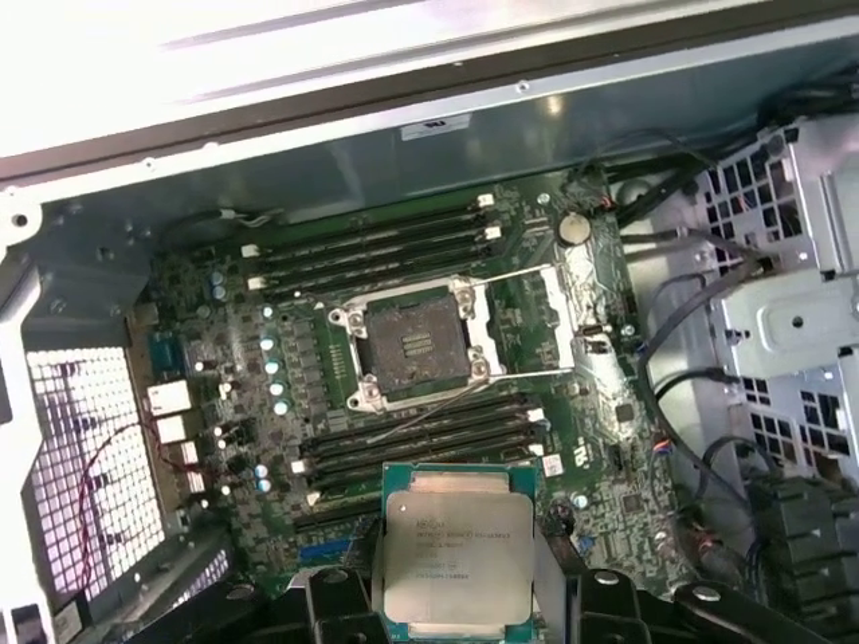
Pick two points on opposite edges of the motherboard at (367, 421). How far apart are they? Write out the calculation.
Actual span ≈ 28.3 cm
Edges: (196, 448), (634, 379)
Apparent span = √((634 - 196)² + (448 - 379)²) = 443 px
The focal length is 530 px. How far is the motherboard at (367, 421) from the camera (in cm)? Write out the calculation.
Depth = focal length × actual span / apparent span = 530 × 28.3 / 443 = 33.9 cm
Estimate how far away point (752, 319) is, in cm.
26.3
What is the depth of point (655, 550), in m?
0.344
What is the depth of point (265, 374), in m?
0.339
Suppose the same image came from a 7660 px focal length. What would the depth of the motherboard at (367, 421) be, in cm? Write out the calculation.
Depth = focal length × actual span / apparent span = 7660 × 28.3 / 443 = 489.3 cm
